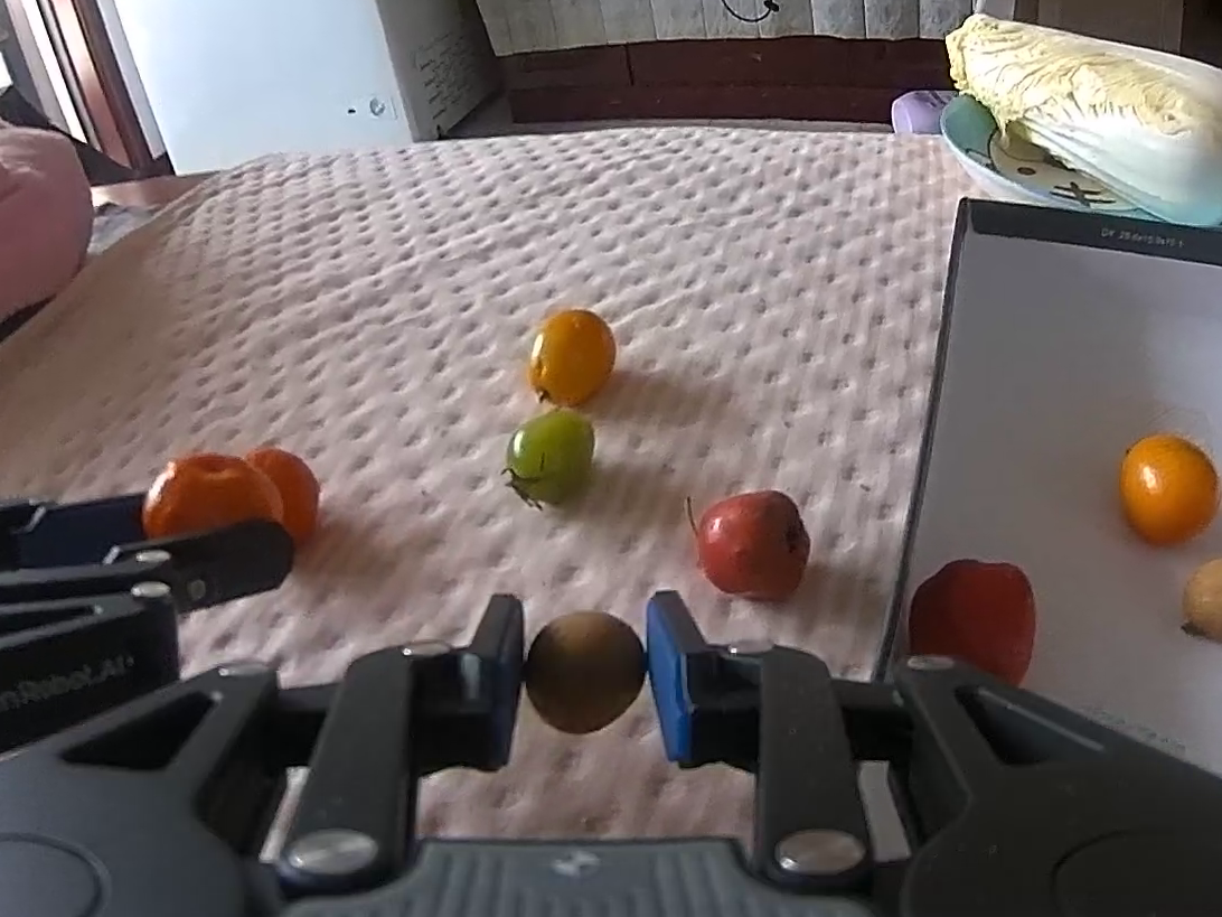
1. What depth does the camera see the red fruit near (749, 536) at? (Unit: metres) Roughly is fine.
0.22 metres.
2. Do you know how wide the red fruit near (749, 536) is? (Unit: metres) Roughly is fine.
0.03 metres.
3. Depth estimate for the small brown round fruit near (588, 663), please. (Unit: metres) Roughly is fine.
0.12 metres.
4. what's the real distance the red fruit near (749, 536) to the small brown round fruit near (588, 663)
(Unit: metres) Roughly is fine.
0.11 metres.
